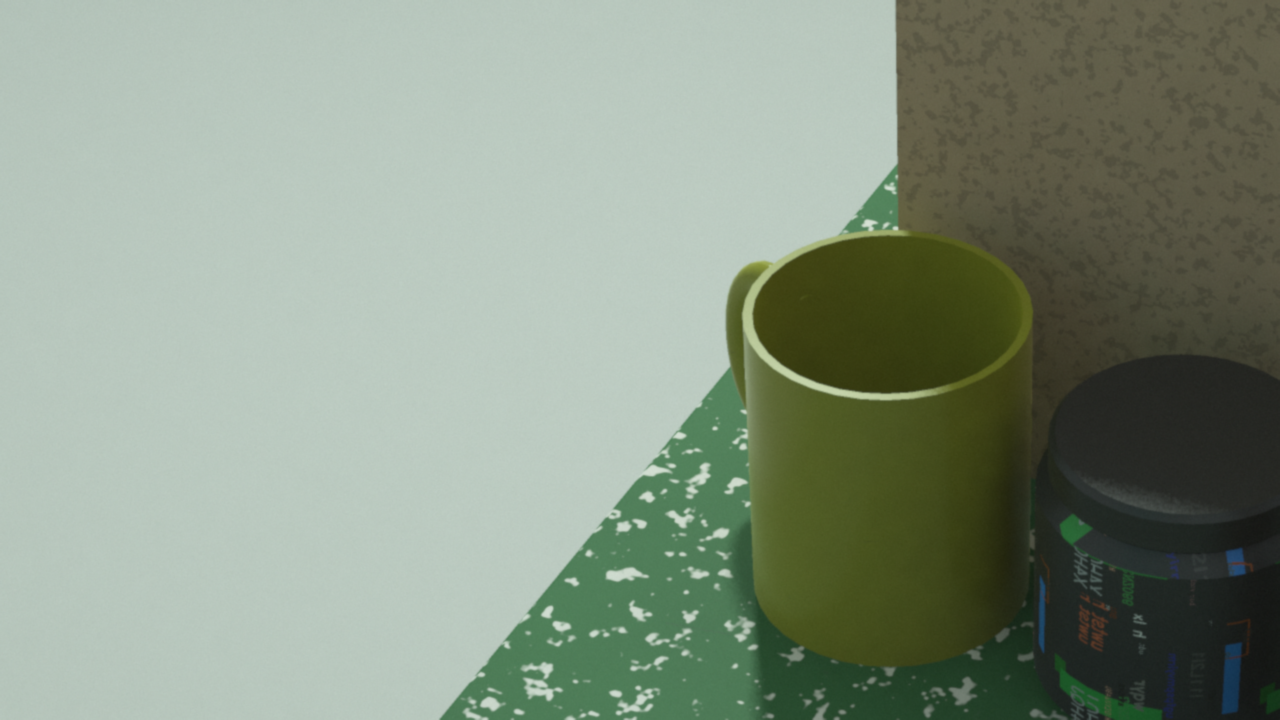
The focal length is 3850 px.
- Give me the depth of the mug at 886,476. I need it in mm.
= 1173
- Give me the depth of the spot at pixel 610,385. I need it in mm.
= 2557
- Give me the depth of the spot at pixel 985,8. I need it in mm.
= 1191
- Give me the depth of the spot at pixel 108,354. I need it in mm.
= 2613
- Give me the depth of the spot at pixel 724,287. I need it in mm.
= 2640
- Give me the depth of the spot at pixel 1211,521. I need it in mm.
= 1123
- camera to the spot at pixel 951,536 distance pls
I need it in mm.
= 1192
